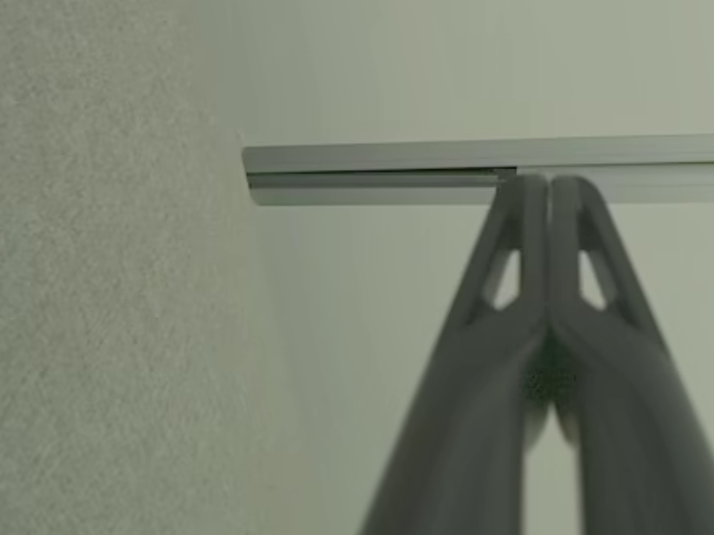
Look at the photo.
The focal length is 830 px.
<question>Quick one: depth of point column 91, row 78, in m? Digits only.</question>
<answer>0.295</answer>
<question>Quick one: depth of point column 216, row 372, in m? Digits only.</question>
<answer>0.392</answer>
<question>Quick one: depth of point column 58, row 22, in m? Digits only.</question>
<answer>0.277</answer>
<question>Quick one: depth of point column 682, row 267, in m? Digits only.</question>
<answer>0.729</answer>
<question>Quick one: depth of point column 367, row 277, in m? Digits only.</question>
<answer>0.822</answer>
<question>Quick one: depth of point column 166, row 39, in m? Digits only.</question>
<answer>0.346</answer>
